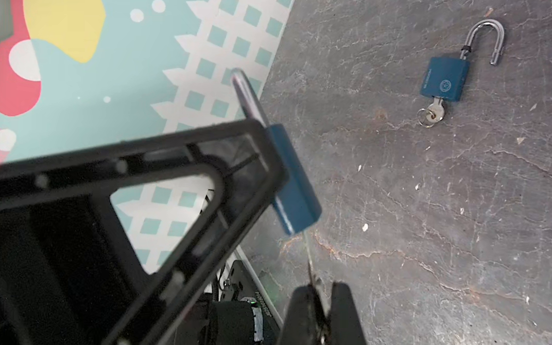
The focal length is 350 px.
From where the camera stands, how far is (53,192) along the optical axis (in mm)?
82

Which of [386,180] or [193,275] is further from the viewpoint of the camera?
[386,180]

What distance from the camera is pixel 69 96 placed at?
590 millimetres

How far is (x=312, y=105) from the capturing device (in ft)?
1.566

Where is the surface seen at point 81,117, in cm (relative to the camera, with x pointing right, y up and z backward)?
(-31.1, 9.0, -60.7)

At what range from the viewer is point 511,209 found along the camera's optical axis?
0.771 ft

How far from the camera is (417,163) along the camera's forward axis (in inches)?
12.25

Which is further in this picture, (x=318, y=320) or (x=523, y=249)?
(x=523, y=249)

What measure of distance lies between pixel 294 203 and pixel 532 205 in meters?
0.221

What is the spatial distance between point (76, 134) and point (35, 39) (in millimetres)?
147

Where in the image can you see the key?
[319, 338]

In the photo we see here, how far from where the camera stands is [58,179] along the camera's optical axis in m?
0.085

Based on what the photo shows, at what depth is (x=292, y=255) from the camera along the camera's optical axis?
0.459m

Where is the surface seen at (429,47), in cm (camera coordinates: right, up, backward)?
(15.4, 11.7, -31.6)

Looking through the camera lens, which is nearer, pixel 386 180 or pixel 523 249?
pixel 523 249

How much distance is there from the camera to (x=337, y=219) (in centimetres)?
39.5

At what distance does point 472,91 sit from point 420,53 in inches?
3.01

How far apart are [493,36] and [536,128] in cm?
8.6
